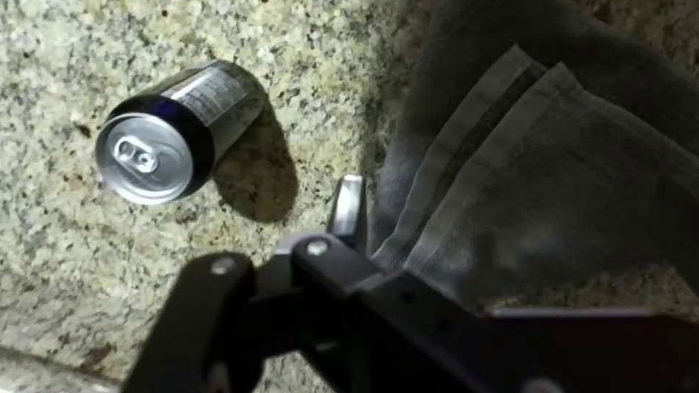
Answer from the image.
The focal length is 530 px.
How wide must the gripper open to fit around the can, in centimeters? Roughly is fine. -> 6 cm
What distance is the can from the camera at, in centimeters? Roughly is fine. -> 29 cm
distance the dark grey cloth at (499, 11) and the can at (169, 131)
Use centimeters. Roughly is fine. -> 22 cm
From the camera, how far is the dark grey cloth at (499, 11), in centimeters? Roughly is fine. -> 36 cm
